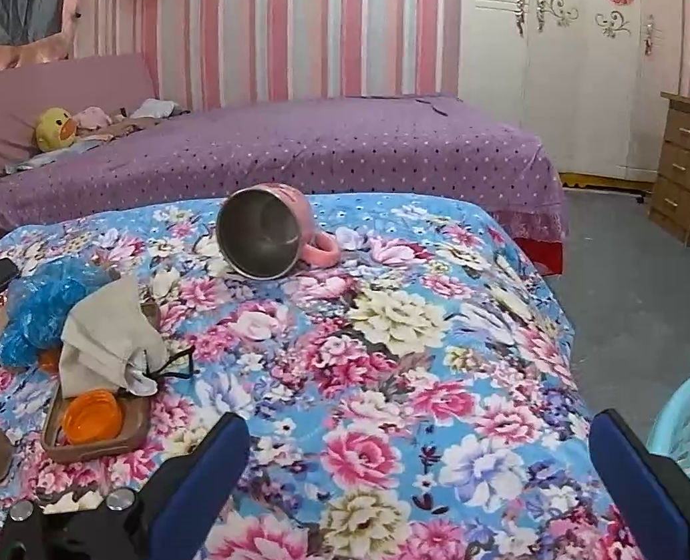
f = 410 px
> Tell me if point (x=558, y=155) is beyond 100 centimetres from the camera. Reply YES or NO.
YES
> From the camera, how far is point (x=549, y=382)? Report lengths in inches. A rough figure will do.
8 inches
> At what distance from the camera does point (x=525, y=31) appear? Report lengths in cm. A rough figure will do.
189 centimetres
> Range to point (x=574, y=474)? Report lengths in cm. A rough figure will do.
15 centimetres
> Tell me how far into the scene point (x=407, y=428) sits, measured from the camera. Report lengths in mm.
195 millimetres
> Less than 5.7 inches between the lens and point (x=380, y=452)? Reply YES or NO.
NO
